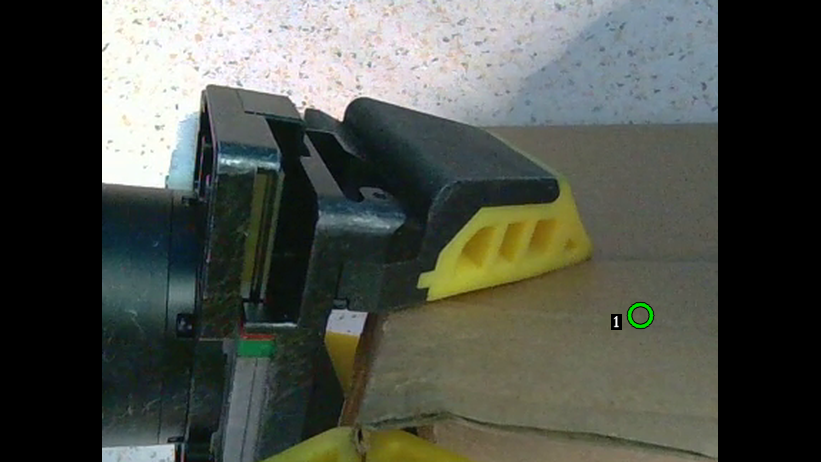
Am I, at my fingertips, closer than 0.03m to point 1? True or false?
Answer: False
